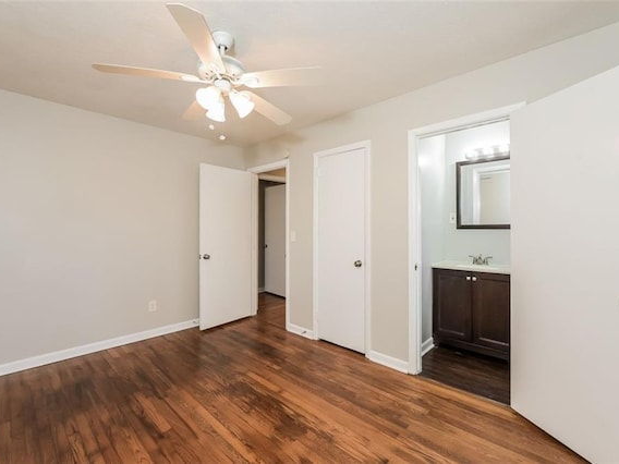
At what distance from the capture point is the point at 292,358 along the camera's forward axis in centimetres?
273

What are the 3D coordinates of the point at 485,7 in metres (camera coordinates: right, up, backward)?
(0.95, 1.21, -1.47)

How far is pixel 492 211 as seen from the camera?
302cm

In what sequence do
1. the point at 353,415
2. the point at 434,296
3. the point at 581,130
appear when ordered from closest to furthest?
the point at 581,130 → the point at 353,415 → the point at 434,296

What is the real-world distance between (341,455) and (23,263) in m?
3.11

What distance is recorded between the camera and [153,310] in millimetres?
3383

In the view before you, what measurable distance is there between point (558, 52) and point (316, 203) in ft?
7.43

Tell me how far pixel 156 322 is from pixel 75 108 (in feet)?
7.99

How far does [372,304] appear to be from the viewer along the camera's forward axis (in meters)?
2.71

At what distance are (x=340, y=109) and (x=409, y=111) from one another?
2.28 feet

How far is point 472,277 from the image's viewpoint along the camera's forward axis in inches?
107

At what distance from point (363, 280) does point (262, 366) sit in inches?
49.2

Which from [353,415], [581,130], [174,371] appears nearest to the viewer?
[581,130]

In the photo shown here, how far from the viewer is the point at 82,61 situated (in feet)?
6.78

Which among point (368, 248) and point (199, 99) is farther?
point (368, 248)

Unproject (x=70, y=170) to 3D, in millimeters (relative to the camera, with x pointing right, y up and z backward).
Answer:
(-2360, 610, -2853)

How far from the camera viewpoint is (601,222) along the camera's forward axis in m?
1.41

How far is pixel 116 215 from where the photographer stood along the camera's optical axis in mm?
3132

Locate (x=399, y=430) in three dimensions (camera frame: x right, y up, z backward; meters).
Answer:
(0.56, -1.24, -1.72)

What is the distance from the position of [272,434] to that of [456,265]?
7.66 ft

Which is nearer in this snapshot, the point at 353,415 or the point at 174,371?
the point at 353,415

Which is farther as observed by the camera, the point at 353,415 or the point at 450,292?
the point at 450,292

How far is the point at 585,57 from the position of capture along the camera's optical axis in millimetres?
1667
